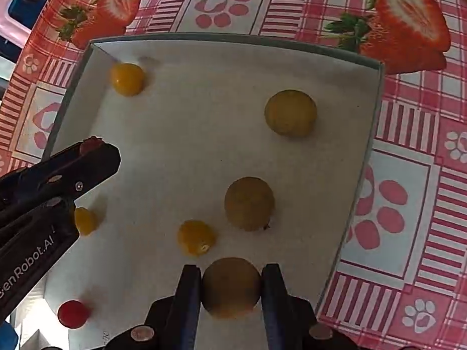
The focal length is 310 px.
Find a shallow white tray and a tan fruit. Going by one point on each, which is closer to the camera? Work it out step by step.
Shallow white tray: at (193, 134), depth ≈ 19.1 cm
Tan fruit: at (232, 283), depth ≈ 11.1 cm
Comparison: 11.1 < 19.1
Closer to the camera: tan fruit
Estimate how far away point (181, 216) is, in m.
0.185
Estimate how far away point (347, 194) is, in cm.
15.1
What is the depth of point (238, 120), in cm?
18.0
